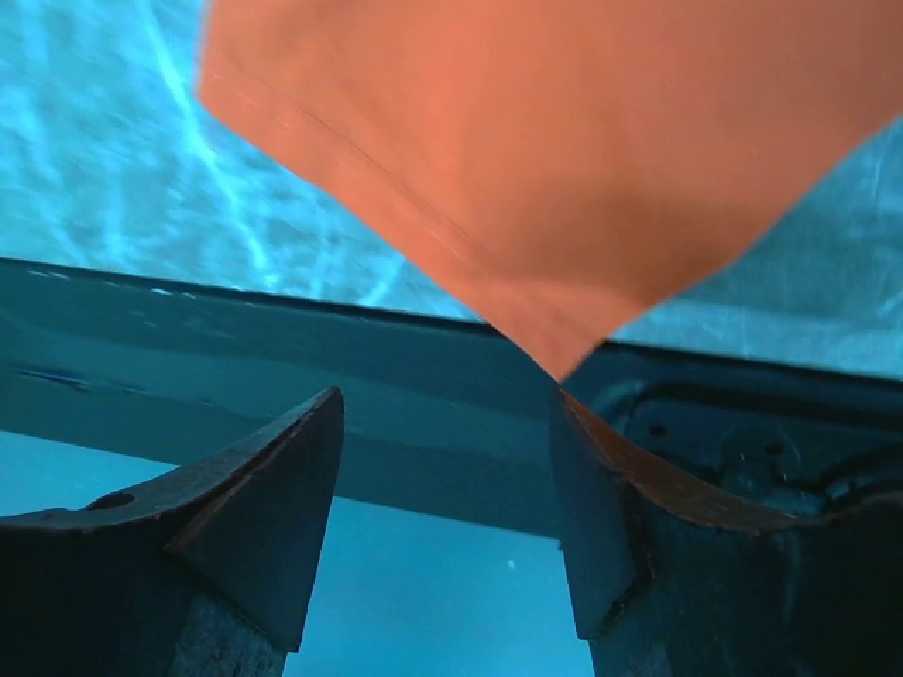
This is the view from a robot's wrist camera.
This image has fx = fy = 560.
How long is a straight line from the fingertips to the orange cloth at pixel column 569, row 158?
Options: 1 inch | 3 inches | 2 inches
3 inches
